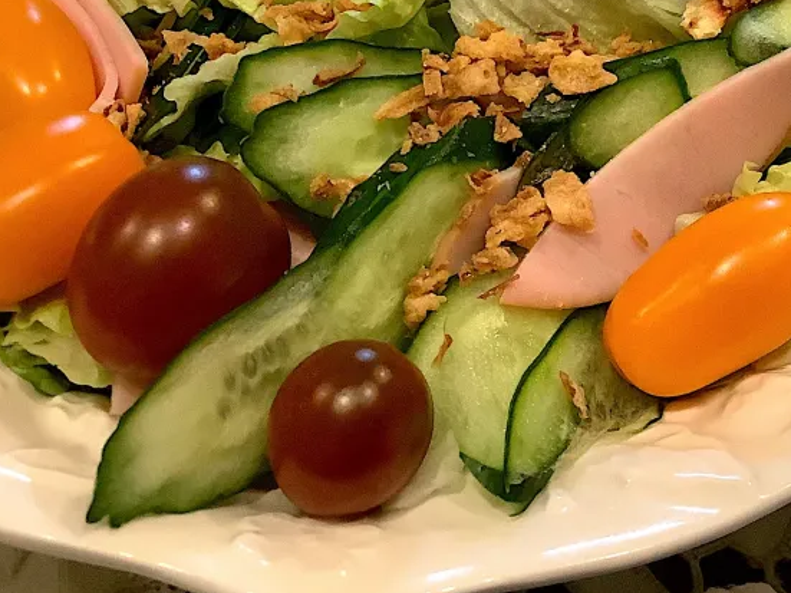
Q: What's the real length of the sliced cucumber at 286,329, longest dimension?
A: About 7.7 centimeters.
